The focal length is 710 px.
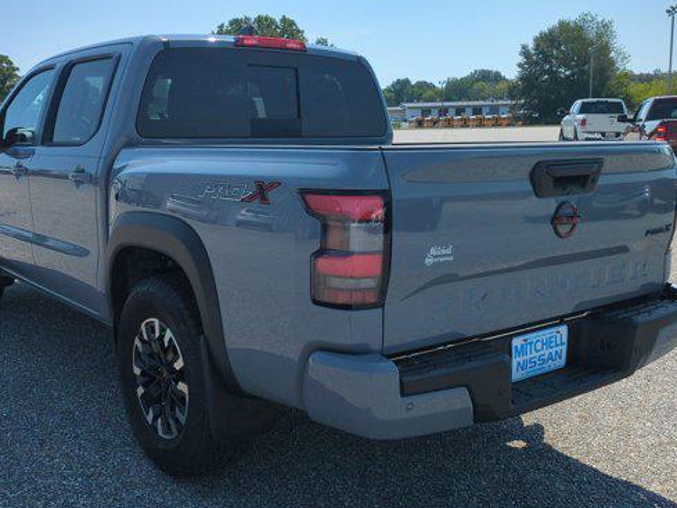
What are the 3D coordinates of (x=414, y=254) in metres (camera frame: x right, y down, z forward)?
(0.25, 0.00, 2.31)

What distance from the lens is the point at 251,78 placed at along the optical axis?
3.94 meters

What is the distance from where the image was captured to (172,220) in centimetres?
290

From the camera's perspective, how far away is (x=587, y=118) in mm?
21028

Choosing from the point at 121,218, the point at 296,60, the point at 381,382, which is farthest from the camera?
the point at 296,60

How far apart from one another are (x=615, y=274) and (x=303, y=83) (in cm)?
212

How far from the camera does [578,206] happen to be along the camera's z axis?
2.79 m

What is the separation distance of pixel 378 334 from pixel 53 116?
2.95m

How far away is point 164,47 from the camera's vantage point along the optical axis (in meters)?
3.64

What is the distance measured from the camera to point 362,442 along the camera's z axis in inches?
138

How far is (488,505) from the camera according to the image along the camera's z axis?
293cm

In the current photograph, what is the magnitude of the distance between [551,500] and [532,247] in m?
1.12

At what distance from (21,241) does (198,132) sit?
5.40ft

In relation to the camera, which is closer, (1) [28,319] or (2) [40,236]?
(2) [40,236]

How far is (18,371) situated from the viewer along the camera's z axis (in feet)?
14.7

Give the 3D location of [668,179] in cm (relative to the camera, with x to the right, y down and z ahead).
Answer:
(147, -33, 319)

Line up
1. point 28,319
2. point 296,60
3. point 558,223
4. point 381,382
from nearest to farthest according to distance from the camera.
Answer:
point 381,382 → point 558,223 → point 296,60 → point 28,319

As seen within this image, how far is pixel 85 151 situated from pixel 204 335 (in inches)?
58.7

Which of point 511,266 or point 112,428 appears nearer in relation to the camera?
point 511,266

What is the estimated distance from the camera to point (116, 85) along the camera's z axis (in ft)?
11.9

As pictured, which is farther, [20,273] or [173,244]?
[20,273]

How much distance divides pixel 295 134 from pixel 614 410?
2352mm

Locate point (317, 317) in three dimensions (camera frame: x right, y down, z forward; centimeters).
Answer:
(-7, 21, 232)
